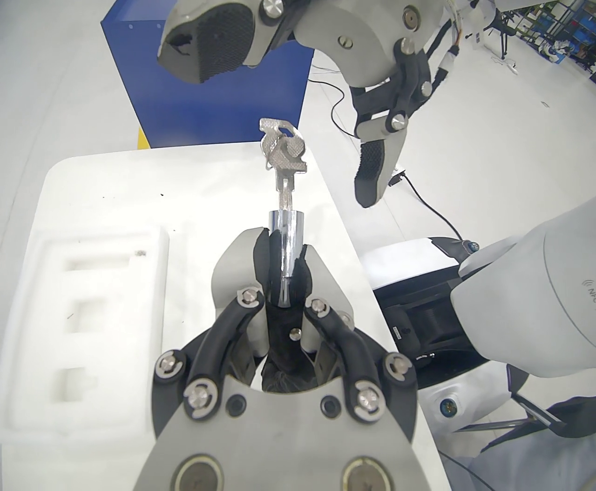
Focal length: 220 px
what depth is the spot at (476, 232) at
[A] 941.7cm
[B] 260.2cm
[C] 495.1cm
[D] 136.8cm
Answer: D
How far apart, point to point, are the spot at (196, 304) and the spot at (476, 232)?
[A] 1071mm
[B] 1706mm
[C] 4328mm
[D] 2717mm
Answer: B
